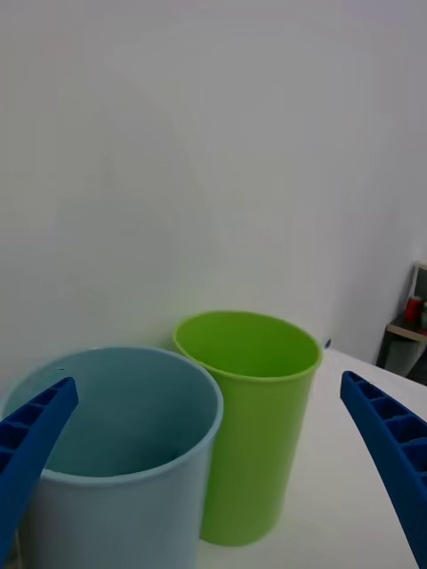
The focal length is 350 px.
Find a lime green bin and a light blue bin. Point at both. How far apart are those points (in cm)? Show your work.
Lime green bin: pixel (253, 419), depth ≈ 33.2 cm
Light blue bin: pixel (116, 453), depth ≈ 35.8 cm
Difference across the image ≈ 14.5 cm
Depth difference = 35.8 - 33.2 = 2.6 cm
Total distance = sqrt(difference across the image^2 + depth difference^2) = sqrt(14.5^2 + 2.6^2) = 14.7 cm
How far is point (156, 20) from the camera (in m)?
0.314
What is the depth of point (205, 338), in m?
0.449
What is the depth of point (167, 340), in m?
0.438
